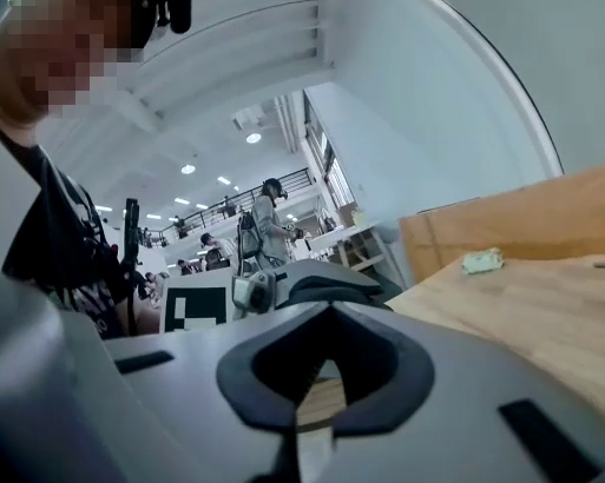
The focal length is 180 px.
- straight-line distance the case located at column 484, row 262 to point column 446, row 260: 48.0 cm
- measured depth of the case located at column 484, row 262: 48.7 cm
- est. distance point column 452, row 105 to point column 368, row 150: 107.5 cm
